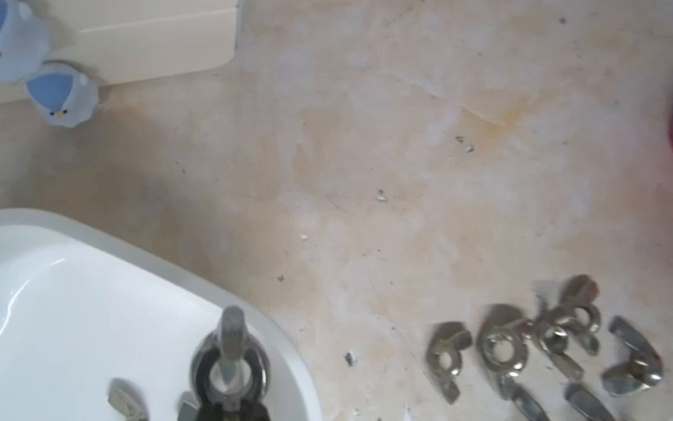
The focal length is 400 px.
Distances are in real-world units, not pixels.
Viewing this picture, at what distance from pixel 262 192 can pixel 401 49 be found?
0.349 ft

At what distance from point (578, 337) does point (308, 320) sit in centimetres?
13.4

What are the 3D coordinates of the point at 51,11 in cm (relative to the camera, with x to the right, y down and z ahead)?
(-9.8, -6.5, 11.8)

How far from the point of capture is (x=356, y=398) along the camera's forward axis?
0.694 ft

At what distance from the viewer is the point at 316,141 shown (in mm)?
215

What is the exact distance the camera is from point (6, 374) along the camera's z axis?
0.541 feet

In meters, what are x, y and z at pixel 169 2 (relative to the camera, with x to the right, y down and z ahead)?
(-0.061, -0.072, 0.134)

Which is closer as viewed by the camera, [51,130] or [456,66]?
[51,130]

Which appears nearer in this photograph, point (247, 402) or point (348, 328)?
point (247, 402)

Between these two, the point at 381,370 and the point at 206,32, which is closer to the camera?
the point at 206,32

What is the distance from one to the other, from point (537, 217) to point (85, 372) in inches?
9.60

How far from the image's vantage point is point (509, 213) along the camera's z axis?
0.239 m

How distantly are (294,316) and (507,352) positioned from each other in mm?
106

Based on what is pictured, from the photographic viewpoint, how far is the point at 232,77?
205 millimetres

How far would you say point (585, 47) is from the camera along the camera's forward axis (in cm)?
25.6

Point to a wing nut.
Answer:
(228, 361)

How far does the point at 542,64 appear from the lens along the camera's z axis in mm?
249

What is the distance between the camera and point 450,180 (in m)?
0.232
